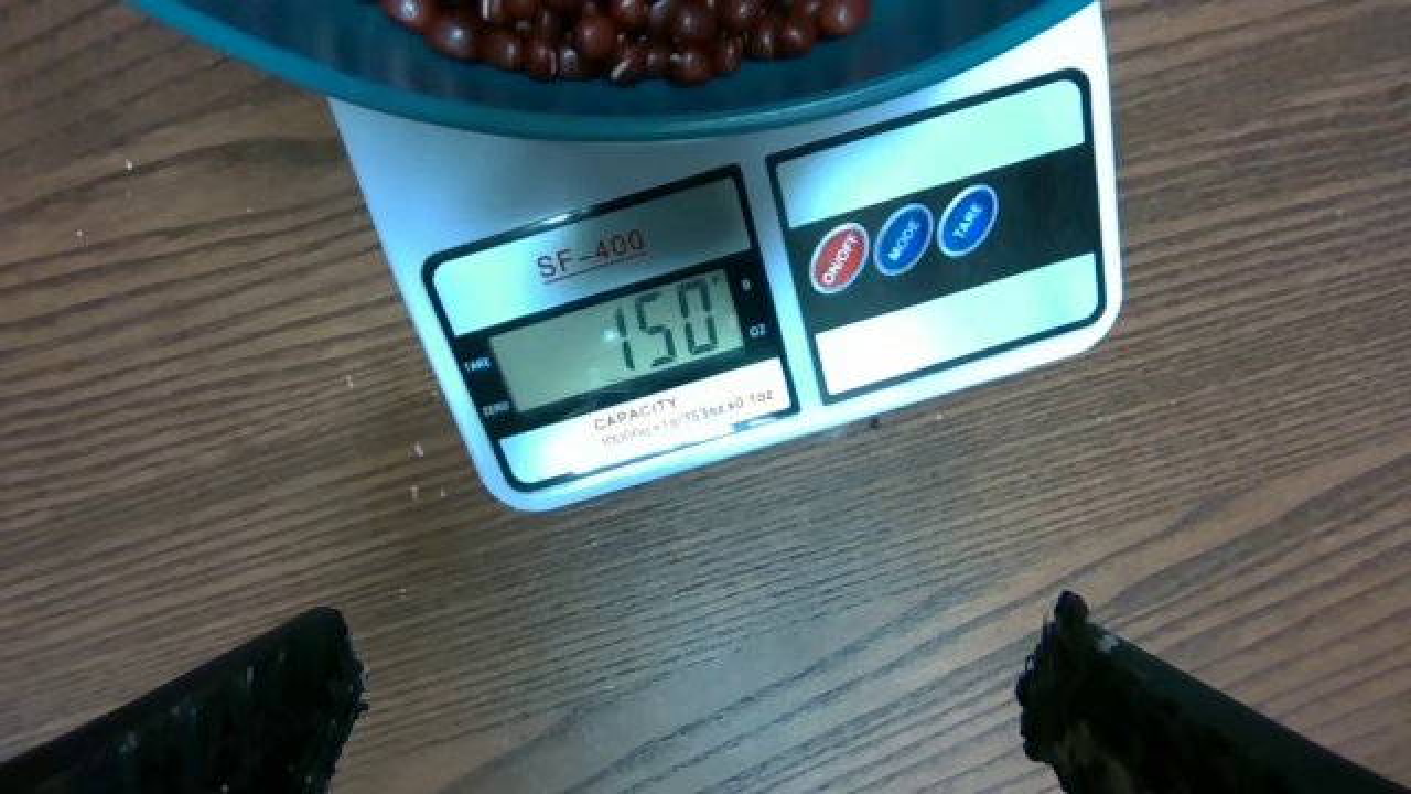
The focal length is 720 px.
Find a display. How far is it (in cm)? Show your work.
Pixel: (658, 329)
Edge pixels: (503, 375), (733, 306)
Size in pixels = √((733 - 503)² + (375 - 306)²) = 240 px
Real size ≈ 5.2 cm
Depth = focal length · real size / size in pixels = 720 · 5.2 / 240 = 15.6 cm
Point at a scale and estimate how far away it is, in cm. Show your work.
Pixel: (693, 296)
Edge pixels: (404, 297), (1116, 219)
Size in pixels = √((1116 - 404)² + (297 - 219)²) = 716 px
Real size ≈ 15.4 cm
Depth = focal length · real size / size in pixels = 720 · 15.4 / 716 = 15.5 cm
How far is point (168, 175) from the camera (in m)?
0.16
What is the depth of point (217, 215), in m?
0.16
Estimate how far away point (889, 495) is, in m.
0.19
